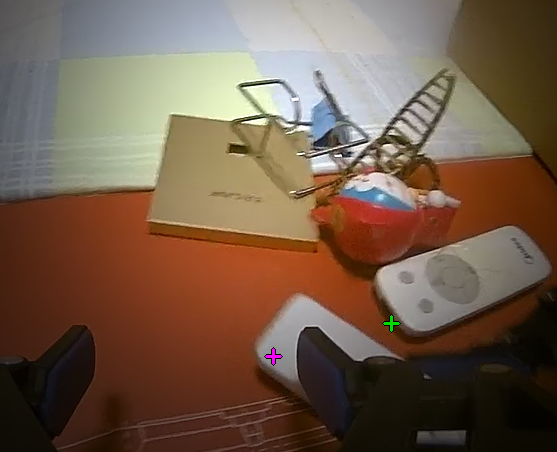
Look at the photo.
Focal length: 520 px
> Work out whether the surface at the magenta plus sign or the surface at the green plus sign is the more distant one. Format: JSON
{"value": "surface at the green plus sign"}
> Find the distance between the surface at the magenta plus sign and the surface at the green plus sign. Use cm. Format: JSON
{"value_cm": 7.2}
